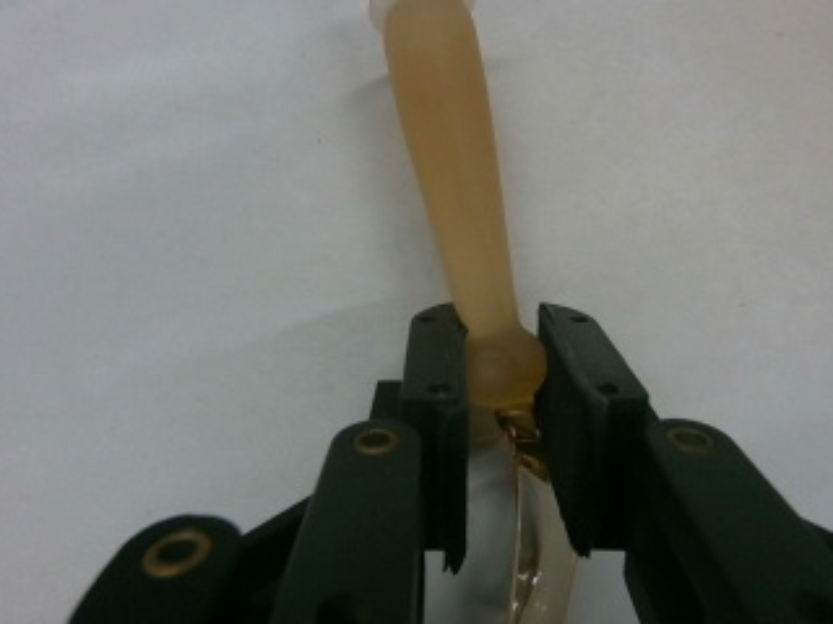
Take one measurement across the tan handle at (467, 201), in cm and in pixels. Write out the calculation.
Physical size ≈ 1.2 cm
Endpoints: (426, 211), (500, 195)
Size in the image = √((500 - 426)² + (211 - 195)²) = 76 px
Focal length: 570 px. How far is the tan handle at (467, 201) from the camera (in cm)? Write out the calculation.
Distance from the camera = focal length × physical size / size in the image = 570 × 1.2 / 76 = 9.0 cm
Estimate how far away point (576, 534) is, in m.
0.075
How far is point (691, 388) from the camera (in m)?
0.114
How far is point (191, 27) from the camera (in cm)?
12.6
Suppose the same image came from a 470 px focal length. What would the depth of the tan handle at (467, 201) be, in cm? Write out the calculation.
Distance from the camera = focal length × physical size / size in the image = 470 × 1.2 / 76 = 7.4 cm
